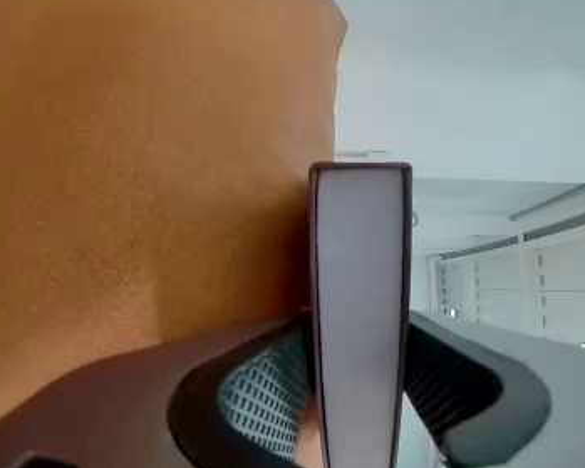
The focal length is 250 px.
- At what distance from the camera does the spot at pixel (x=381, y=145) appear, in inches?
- Maybe 30.3in.
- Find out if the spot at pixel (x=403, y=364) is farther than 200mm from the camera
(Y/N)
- N
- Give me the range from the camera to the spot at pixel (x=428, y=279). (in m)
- It's roughly 4.892m from the lens.
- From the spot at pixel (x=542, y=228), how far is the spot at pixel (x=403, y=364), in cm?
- My estimate is 321.5cm.
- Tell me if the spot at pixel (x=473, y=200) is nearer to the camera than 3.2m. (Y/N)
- Y
